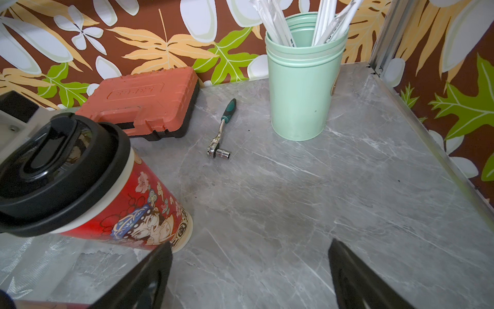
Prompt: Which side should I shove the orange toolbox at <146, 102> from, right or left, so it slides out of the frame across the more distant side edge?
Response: Left.

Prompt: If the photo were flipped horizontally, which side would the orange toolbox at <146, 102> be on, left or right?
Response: Right.

